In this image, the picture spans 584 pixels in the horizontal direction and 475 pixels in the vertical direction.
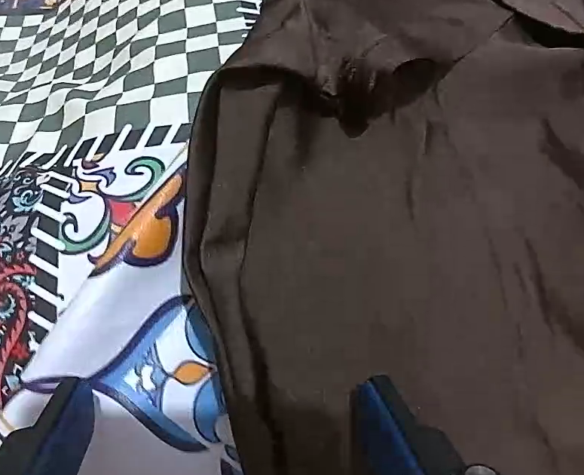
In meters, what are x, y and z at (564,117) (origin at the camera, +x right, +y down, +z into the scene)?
(0.132, -0.058, 0.190)

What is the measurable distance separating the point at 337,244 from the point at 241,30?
0.409ft

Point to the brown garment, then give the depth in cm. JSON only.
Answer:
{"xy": [465, 246], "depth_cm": 14.0}

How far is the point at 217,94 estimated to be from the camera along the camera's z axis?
0.440ft

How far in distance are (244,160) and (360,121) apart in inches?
1.99

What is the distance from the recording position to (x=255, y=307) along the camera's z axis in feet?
0.38

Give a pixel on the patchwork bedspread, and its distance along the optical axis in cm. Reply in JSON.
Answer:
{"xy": [43, 51], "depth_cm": 25.2}

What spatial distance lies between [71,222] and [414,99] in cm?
13.5

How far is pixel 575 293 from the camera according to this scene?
13.7 centimetres

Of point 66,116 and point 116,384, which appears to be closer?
point 116,384

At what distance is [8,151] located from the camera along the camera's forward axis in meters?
0.17

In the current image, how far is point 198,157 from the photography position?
0.13 m

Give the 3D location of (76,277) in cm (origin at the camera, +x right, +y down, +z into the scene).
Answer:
(-7.2, 1.3, 14.4)

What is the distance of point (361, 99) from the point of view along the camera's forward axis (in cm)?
15.8

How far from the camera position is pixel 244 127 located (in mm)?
136

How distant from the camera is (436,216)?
144 millimetres

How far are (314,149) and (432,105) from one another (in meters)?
0.06

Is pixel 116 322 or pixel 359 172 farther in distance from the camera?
pixel 359 172
